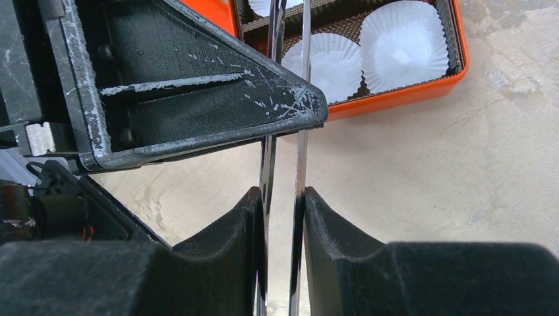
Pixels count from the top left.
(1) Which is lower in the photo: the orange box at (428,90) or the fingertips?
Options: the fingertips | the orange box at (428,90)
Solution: the fingertips
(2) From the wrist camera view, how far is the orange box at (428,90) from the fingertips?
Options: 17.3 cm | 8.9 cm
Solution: 17.3 cm
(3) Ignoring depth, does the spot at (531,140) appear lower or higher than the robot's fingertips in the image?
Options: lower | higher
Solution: higher
